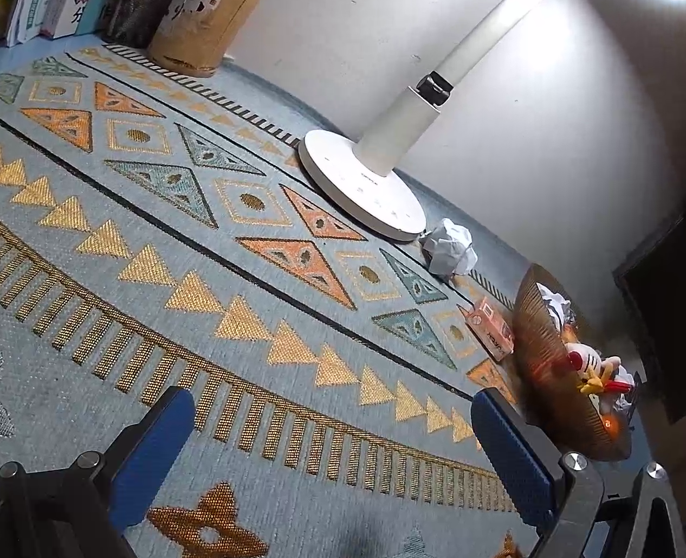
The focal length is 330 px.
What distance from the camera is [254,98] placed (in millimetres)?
347

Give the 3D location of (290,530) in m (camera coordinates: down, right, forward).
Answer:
(0.098, -0.020, 0.102)

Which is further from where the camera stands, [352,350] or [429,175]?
[429,175]

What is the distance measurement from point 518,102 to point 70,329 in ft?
1.608

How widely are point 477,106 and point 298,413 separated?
1.342ft

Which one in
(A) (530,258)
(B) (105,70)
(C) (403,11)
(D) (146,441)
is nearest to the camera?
(D) (146,441)

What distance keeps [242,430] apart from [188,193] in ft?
0.468

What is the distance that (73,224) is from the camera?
122 millimetres

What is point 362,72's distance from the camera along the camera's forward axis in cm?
35.6

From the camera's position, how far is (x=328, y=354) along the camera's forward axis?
176 mm

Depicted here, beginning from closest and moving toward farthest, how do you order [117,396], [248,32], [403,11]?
1. [117,396]
2. [403,11]
3. [248,32]

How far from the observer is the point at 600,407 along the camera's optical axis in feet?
0.763

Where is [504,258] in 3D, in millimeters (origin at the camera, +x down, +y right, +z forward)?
(-34, 256, 483)

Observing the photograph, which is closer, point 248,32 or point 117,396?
point 117,396

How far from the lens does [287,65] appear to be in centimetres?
35.6

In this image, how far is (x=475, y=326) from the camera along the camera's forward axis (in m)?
0.302

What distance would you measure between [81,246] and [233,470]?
0.395ft

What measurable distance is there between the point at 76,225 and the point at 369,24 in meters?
0.377

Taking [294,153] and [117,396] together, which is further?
[294,153]

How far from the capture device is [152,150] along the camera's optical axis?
18.8cm

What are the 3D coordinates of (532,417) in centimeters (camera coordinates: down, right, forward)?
(14.0, 19.7, 28.1)

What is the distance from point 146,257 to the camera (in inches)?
5.54

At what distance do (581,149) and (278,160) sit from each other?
0.423 meters
